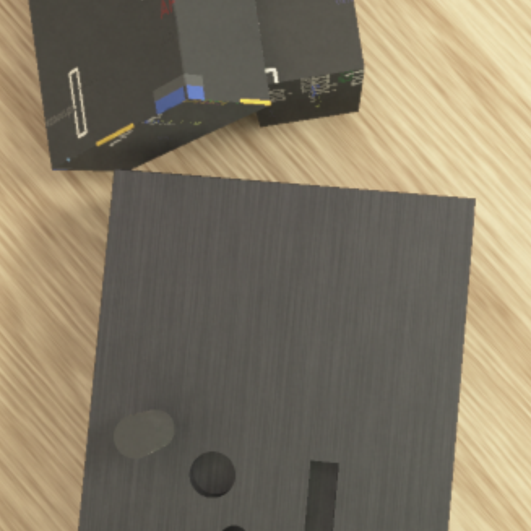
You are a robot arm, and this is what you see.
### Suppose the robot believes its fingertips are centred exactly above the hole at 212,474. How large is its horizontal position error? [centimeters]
5

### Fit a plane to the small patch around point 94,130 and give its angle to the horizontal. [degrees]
47

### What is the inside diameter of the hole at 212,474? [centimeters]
2

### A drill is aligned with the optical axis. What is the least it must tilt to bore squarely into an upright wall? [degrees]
83

